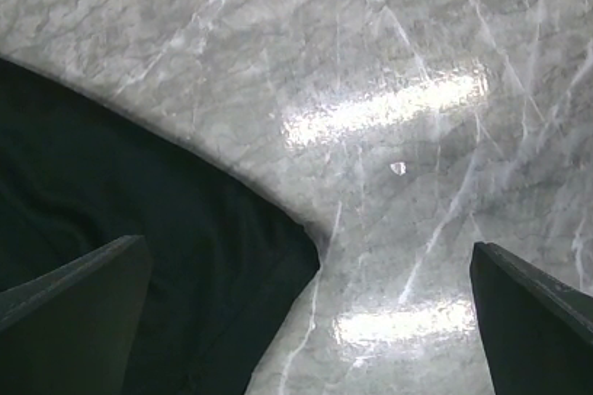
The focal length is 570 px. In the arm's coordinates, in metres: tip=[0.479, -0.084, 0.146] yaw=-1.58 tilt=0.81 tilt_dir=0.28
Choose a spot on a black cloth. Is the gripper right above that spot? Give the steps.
Black cloth: at (10, 174)
Where the gripper would land: (397, 193)
Offset right in the image ≈ -0.201 m
Offset up in the image ≈ 0.004 m
Image right, in the arm's axes = (cos(yaw), sin(yaw)) = (cos(-1.58), sin(-1.58)) = (-0.009, -1.000)
Image up, in the arm's axes = (-sin(yaw), cos(yaw)) = (1.000, -0.009)
Move = offset right · image right + offset up · image up = -0.201 · (-0.009, -1.000) + 0.004 · (1.000, -0.009) = (0.006, 0.201) m
Goal = tip + move = (0.479, -0.084) + (0.006, 0.201) = (0.485, 0.117) m
Length of the move = √(0.006² + 0.201²) = 0.201 m
Lined up (within 0.02 m)? 0.201 ≥ 0.02, so no
